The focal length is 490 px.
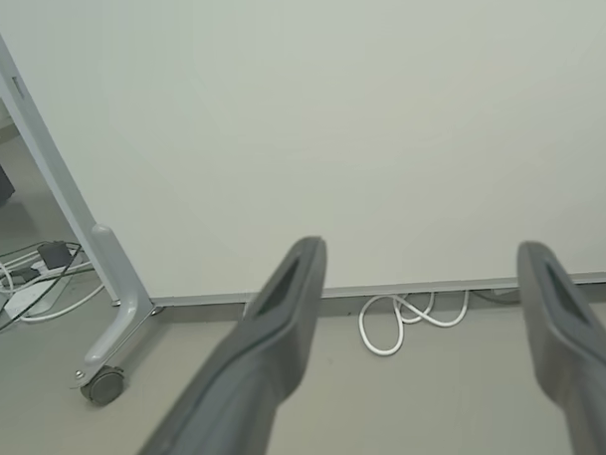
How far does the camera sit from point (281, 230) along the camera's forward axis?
84.6 centimetres

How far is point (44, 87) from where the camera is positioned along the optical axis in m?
0.848

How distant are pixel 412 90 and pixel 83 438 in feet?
2.461

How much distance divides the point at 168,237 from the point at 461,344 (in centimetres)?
54.1

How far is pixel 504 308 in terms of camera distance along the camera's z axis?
809 mm

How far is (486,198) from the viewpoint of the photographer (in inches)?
27.32

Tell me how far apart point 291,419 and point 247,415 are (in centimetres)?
72.6

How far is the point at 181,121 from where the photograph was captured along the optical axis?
2.617ft

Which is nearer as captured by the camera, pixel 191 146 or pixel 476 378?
pixel 476 378

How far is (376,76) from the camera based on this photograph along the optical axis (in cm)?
65.6

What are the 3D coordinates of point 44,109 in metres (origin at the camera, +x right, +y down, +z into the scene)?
(-0.397, -0.186, 0.871)

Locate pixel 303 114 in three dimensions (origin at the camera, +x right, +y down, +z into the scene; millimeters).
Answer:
(3, -162, 723)

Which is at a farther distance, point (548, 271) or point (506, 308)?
point (506, 308)

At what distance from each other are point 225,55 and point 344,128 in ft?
0.622

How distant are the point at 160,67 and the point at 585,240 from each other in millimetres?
679

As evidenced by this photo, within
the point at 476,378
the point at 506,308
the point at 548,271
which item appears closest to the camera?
the point at 548,271

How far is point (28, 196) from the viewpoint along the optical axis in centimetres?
216.8

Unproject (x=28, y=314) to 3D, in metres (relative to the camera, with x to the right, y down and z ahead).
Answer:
(-0.627, 0.203, 1.300)

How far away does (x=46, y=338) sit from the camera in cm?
117.7

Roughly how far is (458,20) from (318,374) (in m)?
0.577

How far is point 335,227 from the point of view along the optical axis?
807 mm

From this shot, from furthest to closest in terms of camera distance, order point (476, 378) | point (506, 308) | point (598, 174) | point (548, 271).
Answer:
1. point (506, 308)
2. point (476, 378)
3. point (598, 174)
4. point (548, 271)
